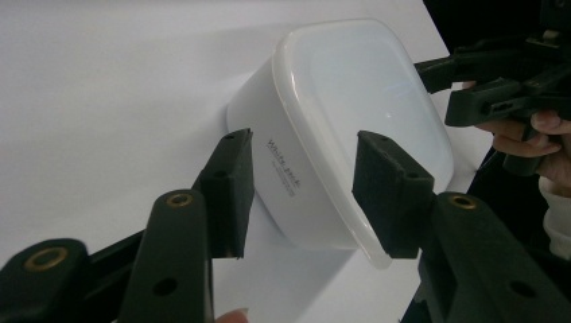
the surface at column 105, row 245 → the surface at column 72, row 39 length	9.4 cm
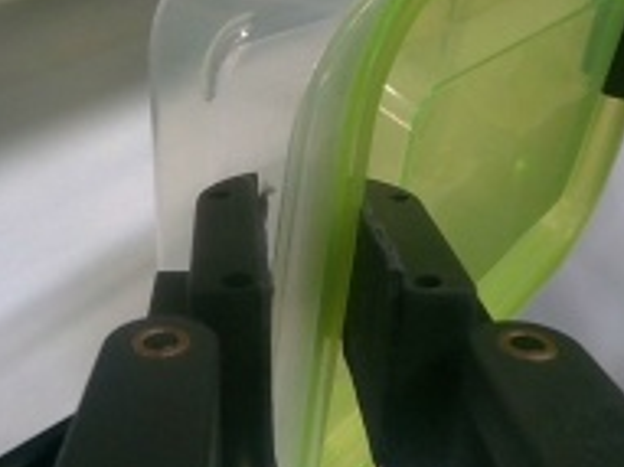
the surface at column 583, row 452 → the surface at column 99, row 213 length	17.9 cm
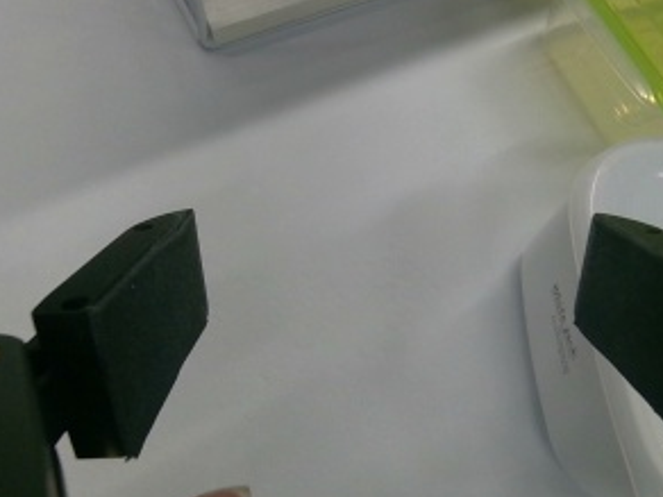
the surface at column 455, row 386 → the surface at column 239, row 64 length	17.3 cm
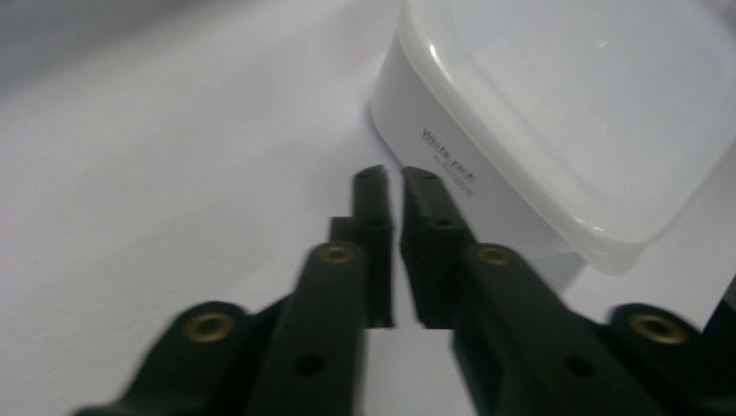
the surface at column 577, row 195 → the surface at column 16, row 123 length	19.0 cm
